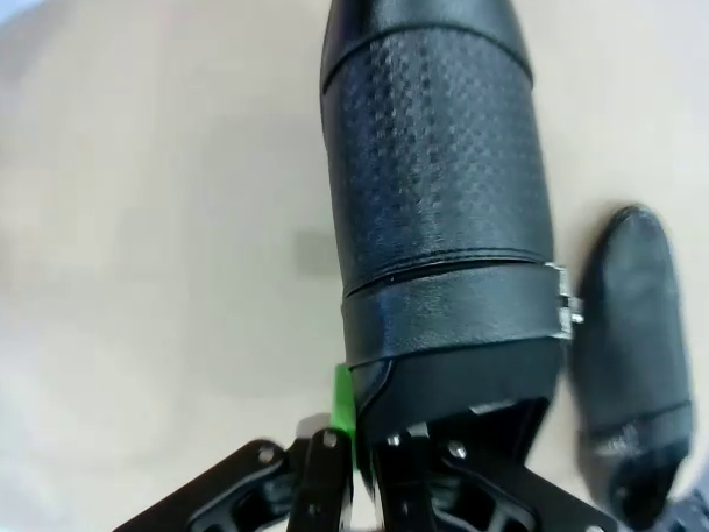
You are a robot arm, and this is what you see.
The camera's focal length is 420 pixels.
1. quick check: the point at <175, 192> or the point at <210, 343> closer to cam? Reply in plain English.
The point at <175, 192>, by the look of it.
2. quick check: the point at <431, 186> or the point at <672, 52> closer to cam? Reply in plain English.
The point at <431, 186>, by the look of it.
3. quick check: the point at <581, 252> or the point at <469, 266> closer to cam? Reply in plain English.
The point at <469, 266>, by the look of it.
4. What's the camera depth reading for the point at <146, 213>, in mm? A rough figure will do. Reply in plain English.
I'd say 243 mm.
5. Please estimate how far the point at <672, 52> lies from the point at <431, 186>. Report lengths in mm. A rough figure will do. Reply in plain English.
About 263 mm.
